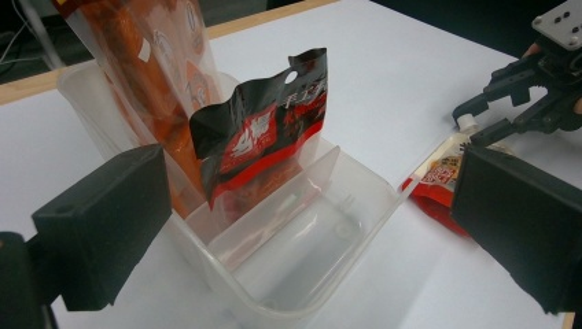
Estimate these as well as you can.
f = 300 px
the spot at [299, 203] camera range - 249 mm
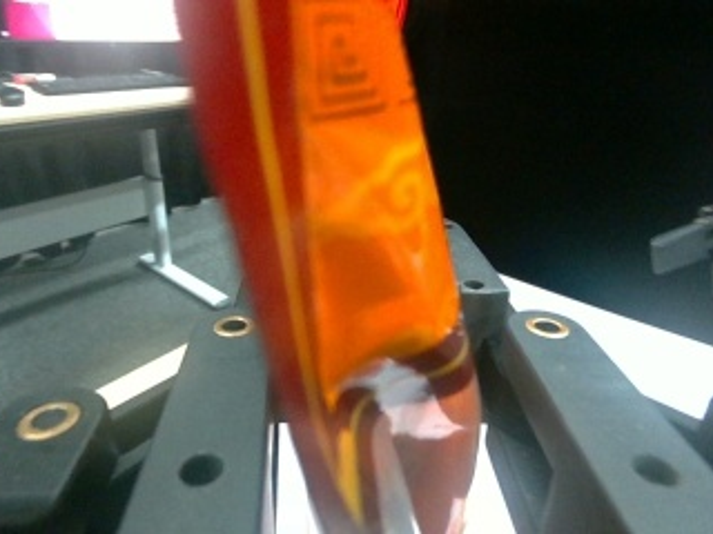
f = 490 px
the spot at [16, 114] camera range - 977 mm
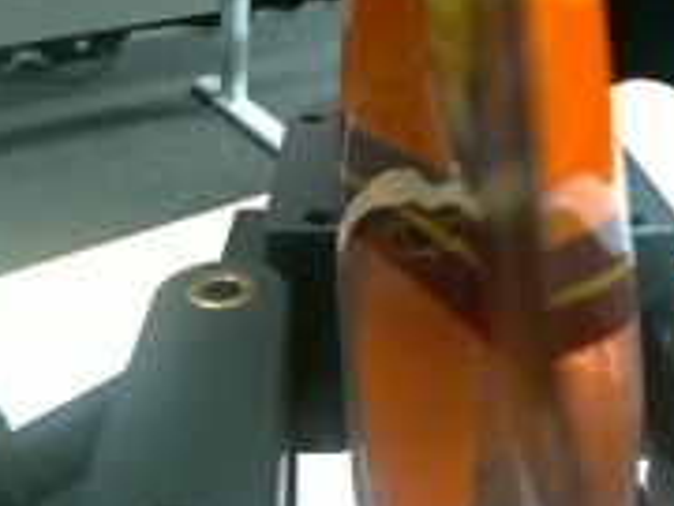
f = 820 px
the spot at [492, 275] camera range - 65 mm
